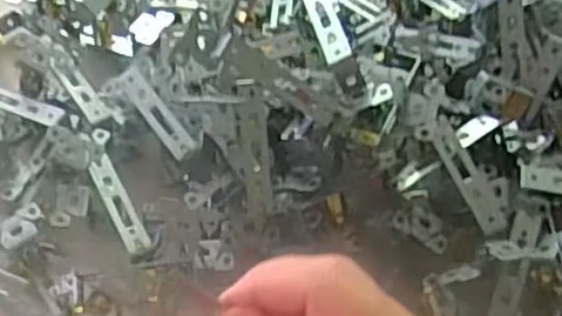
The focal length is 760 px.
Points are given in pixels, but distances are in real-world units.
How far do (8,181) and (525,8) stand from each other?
1.047 ft

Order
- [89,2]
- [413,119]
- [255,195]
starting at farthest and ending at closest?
1. [89,2]
2. [413,119]
3. [255,195]

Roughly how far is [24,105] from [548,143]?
301 millimetres

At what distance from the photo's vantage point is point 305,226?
407mm

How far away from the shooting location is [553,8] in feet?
1.518

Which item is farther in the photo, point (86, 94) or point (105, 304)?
point (86, 94)

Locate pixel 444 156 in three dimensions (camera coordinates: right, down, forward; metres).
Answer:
(0.087, 0.000, 0.417)

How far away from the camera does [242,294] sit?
0.255 meters

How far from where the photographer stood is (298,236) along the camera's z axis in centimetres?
40.9

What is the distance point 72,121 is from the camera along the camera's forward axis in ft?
1.482

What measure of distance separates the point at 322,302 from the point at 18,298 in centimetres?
21.6

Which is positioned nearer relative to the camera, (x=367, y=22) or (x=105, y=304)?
(x=105, y=304)

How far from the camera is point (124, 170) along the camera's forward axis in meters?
0.466

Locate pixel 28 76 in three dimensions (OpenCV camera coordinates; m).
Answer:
(-0.152, -0.049, 0.450)

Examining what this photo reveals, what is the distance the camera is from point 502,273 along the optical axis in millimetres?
402

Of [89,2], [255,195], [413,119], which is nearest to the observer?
[255,195]

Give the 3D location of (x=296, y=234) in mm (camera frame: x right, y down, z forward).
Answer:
(8, 41, 410)

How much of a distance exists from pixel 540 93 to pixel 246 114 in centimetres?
17.7

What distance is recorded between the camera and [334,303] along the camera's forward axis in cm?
23.5

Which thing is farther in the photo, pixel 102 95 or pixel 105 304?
pixel 102 95

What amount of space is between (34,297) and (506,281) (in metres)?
0.249

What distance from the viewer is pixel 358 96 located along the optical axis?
40.5 centimetres

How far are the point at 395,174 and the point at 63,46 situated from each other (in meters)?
0.224
